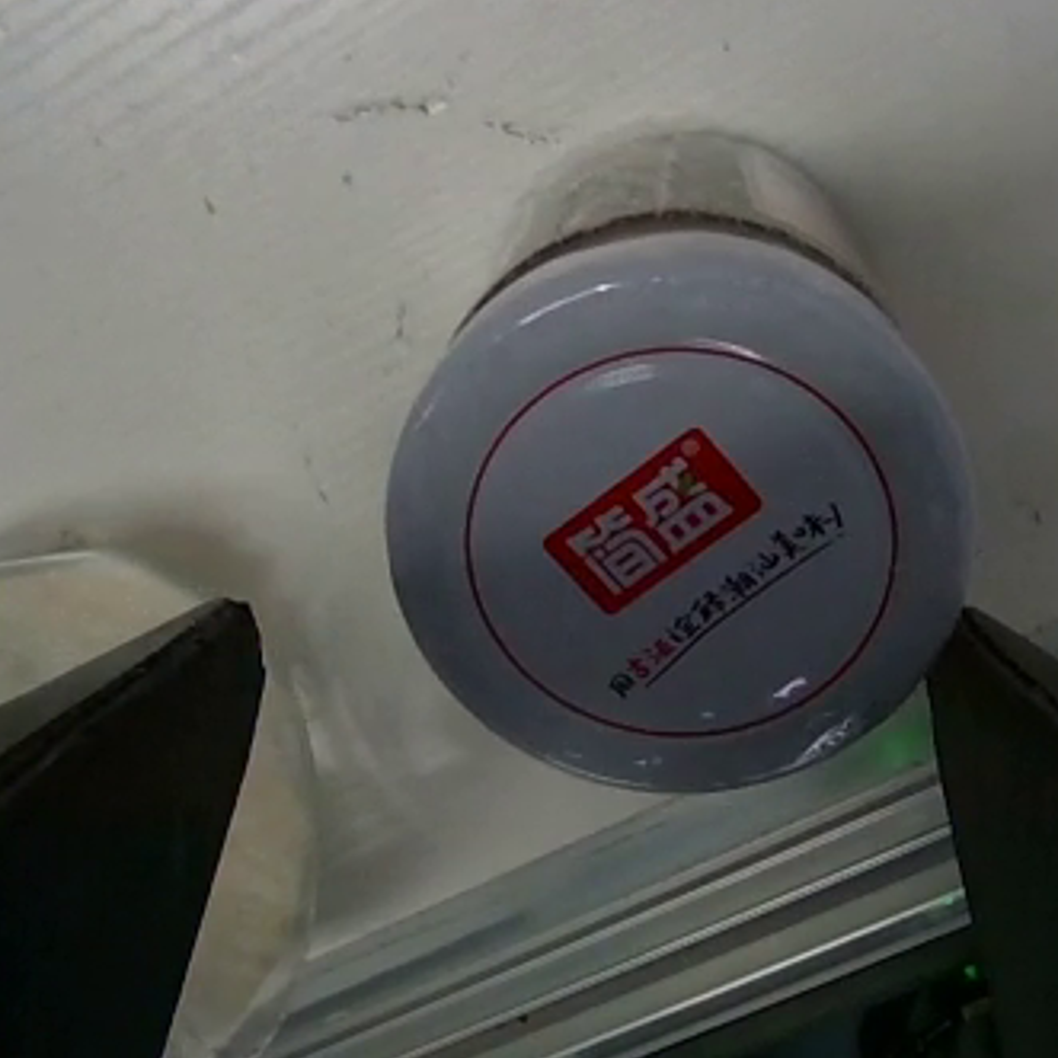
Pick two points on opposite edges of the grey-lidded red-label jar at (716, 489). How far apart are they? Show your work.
Actual size ≈ 5.8 cm
Edge pixels: (456, 341), (950, 623)
Size in pixels = sqrt((950 - 456)^2 + (623 - 341)^2) = 569 px
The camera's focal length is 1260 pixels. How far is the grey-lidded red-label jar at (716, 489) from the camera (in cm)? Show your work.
Depth = focal length * actual size / size in pixels = 1260 * 5.8 / 569 = 12.8 cm
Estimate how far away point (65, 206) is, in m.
0.212
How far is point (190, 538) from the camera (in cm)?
23.6
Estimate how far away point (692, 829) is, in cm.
26.3
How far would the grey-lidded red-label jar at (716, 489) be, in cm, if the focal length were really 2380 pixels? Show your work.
Depth = focal length * actual size / size in pixels = 2380 * 5.8 / 569 = 24.3 cm
